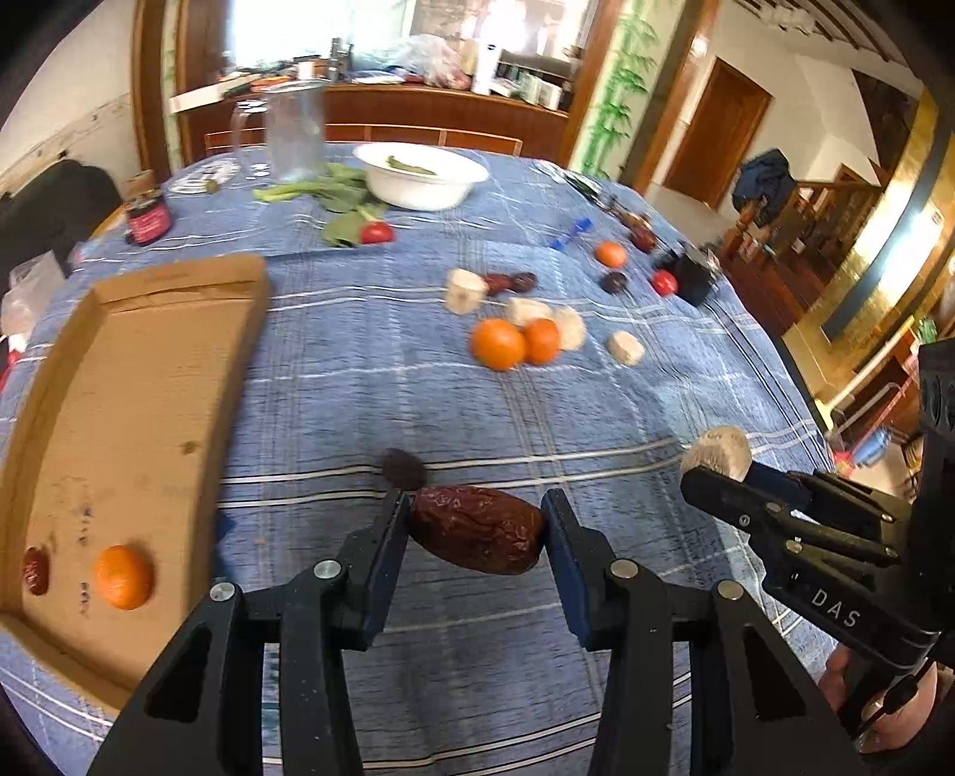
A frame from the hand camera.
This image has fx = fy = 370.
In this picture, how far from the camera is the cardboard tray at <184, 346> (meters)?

about 0.209 m

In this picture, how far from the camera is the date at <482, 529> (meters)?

about 0.105 m

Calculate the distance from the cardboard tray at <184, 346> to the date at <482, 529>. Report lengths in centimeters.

about 25.6 cm

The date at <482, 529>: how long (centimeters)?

about 4.1 cm

